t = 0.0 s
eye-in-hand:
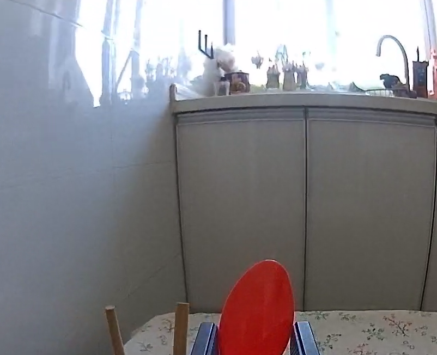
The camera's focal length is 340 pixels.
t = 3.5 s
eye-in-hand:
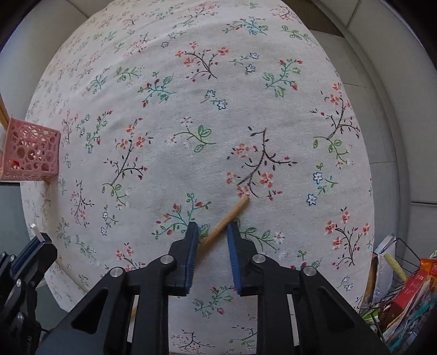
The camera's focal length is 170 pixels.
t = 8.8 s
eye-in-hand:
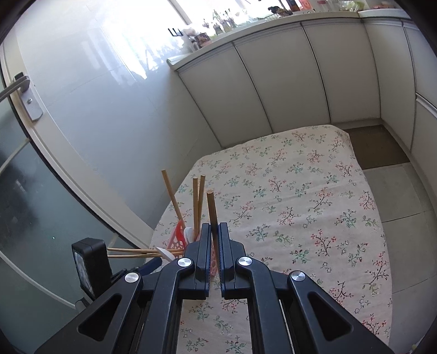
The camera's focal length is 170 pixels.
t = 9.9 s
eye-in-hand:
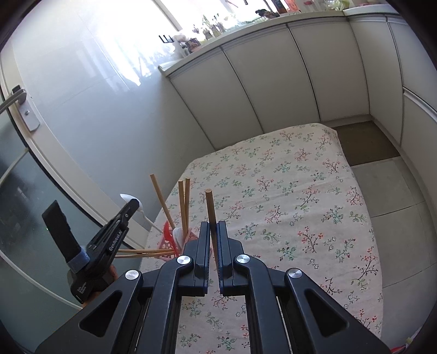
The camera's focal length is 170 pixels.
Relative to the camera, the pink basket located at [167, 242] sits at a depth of 0.35 metres.
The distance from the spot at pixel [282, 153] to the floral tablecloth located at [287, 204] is 0.19 metres.
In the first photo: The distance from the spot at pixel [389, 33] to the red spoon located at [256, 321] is 1.79 metres.
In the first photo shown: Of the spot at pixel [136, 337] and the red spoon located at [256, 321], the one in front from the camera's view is the red spoon located at [256, 321].
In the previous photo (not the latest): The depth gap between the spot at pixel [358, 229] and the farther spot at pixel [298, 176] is 0.19 metres.
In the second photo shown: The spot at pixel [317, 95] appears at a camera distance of 0.11 metres.
